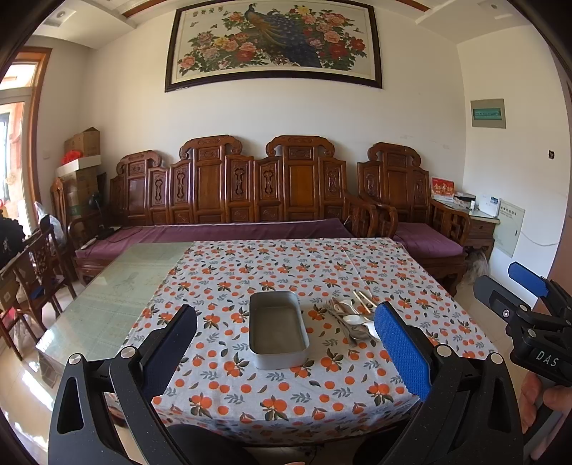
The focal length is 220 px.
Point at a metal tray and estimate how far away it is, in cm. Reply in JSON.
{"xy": [279, 343], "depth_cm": 47.2}
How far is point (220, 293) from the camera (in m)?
0.650
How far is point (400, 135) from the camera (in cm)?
153.8
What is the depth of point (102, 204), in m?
1.491
